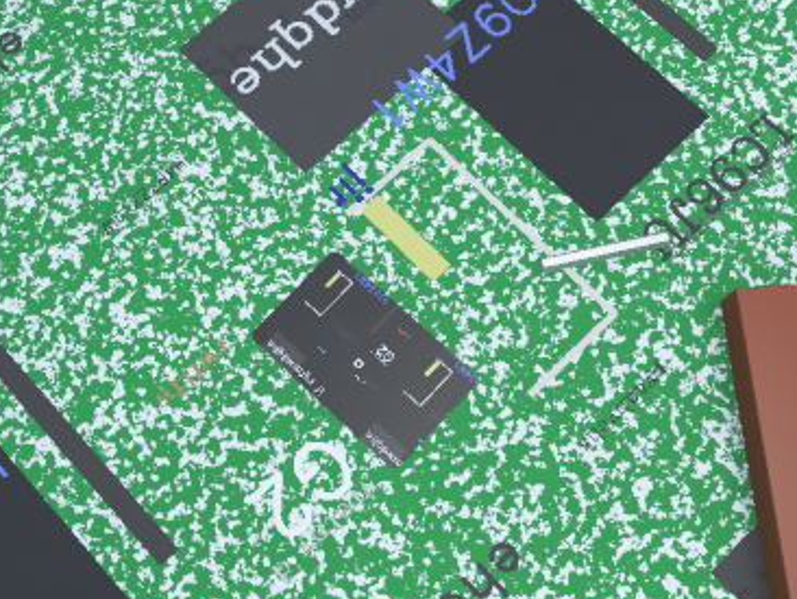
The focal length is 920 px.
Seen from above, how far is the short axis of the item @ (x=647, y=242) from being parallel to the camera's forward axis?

13°

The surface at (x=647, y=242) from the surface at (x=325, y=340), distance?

0.144 meters

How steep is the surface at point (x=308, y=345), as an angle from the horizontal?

0°

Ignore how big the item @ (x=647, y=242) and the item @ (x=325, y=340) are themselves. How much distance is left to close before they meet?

0.052 meters

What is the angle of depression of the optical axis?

73°

